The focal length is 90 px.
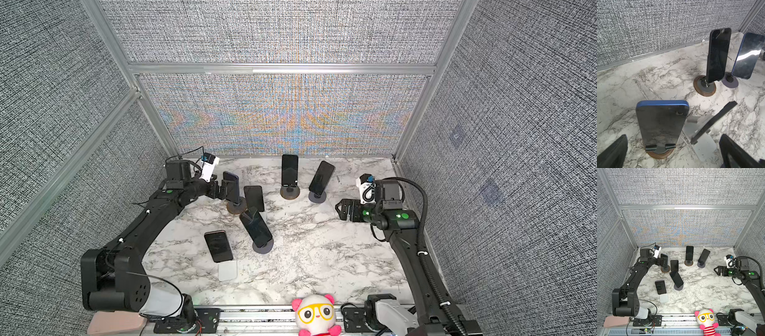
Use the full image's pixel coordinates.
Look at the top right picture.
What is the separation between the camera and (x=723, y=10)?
540 millimetres

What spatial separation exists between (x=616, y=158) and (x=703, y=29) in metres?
0.622

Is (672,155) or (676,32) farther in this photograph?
(676,32)

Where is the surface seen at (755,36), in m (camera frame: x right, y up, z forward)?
(0.252, 0.152, 0.349)

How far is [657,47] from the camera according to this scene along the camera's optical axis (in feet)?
1.524

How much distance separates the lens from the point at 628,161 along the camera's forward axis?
0.224 metres

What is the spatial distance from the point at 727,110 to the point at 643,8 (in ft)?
1.279

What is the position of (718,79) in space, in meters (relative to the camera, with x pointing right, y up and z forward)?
(0.130, 0.013, 0.341)

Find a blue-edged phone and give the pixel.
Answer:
[660,123]

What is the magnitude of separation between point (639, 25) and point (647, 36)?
53 mm

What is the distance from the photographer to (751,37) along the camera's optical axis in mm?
350

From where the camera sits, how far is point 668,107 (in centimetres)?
12.0

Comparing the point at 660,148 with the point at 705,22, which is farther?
the point at 705,22

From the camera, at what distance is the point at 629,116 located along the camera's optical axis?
27.5 centimetres

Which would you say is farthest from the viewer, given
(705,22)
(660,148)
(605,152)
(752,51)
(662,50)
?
(705,22)

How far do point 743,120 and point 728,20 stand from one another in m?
0.568

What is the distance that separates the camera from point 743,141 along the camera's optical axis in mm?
317

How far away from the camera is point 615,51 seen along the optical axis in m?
0.364
